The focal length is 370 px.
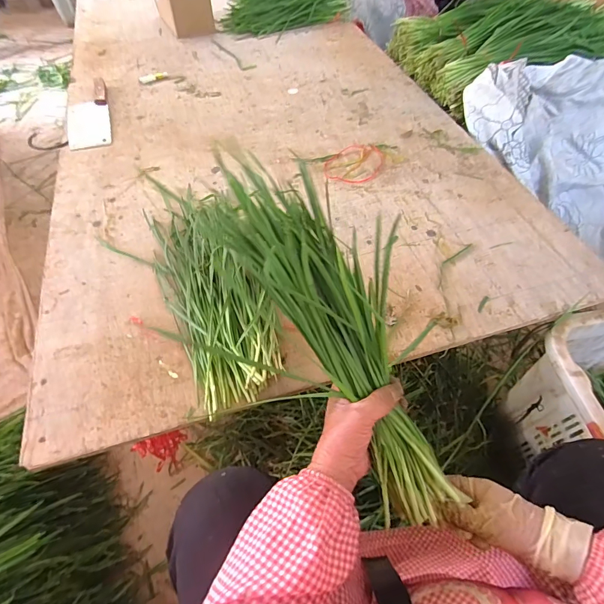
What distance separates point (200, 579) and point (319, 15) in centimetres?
150.5

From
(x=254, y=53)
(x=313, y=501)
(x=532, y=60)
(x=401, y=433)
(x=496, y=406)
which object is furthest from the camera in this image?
(x=254, y=53)

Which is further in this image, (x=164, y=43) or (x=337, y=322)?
(x=164, y=43)

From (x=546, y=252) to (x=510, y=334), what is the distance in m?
0.447

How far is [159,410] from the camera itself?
19.25 inches

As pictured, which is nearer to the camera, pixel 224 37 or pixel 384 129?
pixel 384 129

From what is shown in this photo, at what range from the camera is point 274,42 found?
115.6 centimetres

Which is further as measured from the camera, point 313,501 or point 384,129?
point 384,129

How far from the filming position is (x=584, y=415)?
50.6cm

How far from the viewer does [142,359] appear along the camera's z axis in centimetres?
53.0

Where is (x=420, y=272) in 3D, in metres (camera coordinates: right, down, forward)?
(0.204, -0.051, 0.630)

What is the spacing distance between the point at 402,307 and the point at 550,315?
232mm

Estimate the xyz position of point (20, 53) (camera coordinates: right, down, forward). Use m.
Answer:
(-1.470, -1.302, 1.976)

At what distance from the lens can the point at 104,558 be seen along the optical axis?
26.40 inches

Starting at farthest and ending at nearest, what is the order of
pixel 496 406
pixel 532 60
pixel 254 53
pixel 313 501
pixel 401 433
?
pixel 254 53 → pixel 532 60 → pixel 496 406 → pixel 401 433 → pixel 313 501

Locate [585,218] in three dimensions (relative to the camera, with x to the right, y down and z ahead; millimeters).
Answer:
(771, -227, 991)

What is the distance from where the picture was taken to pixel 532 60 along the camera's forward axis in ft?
2.876

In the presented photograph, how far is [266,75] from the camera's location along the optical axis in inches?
41.01

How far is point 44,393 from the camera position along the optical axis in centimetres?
49.8

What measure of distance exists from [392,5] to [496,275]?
1333 mm

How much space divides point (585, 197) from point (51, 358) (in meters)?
1.256

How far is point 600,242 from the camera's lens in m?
1.036

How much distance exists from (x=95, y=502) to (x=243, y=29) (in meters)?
1.372
